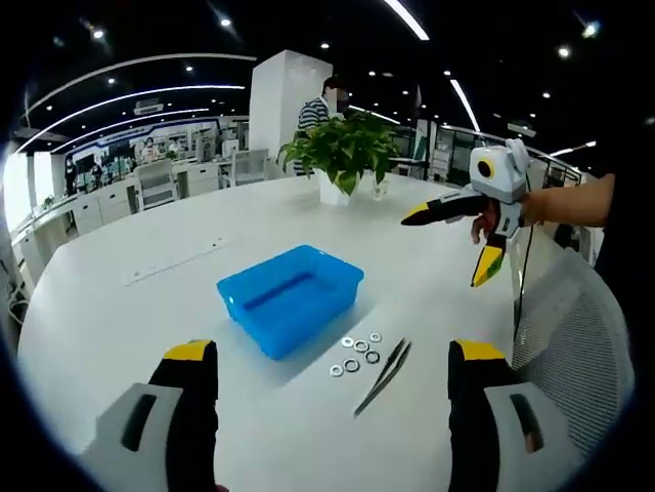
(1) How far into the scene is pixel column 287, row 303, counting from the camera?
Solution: 30.1 cm
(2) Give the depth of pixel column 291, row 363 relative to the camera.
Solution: 21.6 cm
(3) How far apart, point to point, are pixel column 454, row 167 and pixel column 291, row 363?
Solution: 635.3 cm
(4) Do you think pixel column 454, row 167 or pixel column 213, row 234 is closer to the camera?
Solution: Pixel column 213, row 234
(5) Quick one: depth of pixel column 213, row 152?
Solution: 272.1 cm
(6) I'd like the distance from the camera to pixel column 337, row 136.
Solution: 63.0 cm
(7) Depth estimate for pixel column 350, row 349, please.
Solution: 24.0 cm
